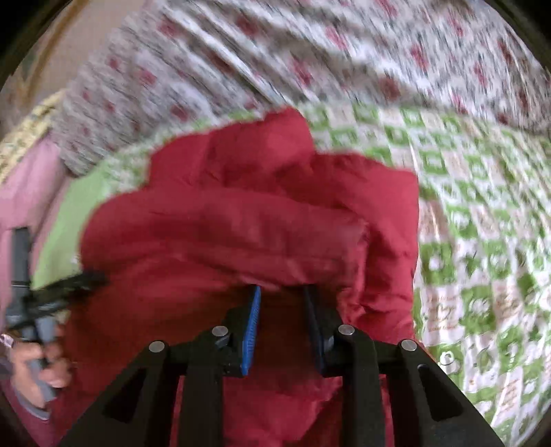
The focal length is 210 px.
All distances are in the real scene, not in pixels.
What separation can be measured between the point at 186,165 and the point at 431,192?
31.6 cm

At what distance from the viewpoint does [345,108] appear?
272mm

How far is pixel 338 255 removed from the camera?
11.4cm

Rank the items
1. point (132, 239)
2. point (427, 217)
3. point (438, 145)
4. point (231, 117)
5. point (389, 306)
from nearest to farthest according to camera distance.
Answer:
1. point (389, 306)
2. point (132, 239)
3. point (427, 217)
4. point (438, 145)
5. point (231, 117)

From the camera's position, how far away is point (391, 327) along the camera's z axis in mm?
107

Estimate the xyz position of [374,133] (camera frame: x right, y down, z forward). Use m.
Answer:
(0.134, -0.144, 0.253)

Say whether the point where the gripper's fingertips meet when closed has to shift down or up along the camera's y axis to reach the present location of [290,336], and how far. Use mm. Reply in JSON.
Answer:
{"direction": "down", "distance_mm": 20}

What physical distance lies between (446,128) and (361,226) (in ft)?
0.971

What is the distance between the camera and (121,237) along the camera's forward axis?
0.141 m

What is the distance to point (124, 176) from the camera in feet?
1.308

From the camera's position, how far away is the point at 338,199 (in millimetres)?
133

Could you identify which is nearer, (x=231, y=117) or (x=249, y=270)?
(x=249, y=270)

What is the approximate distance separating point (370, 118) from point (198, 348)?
332 millimetres

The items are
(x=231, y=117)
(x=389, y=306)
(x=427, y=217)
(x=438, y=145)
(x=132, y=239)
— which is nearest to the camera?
(x=389, y=306)

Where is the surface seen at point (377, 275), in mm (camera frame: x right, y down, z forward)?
(62, 26, 122)

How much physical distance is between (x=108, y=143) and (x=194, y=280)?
1.766 ft

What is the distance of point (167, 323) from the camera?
11.6 centimetres

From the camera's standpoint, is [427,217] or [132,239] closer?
[132,239]

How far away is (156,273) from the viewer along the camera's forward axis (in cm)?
13.2

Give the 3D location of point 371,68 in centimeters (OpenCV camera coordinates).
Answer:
(13.9, -25.4, 22.4)

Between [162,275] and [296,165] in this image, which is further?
[296,165]

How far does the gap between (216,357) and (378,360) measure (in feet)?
0.191

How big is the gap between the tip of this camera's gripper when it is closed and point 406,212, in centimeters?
10.7

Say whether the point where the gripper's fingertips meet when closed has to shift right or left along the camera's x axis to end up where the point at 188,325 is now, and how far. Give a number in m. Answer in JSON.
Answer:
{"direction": "left", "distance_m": 0.058}

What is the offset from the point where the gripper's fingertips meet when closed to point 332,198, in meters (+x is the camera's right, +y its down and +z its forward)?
(0.033, -0.060, 0.005)

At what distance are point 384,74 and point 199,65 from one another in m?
0.298

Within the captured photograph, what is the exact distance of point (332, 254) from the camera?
4.51 inches
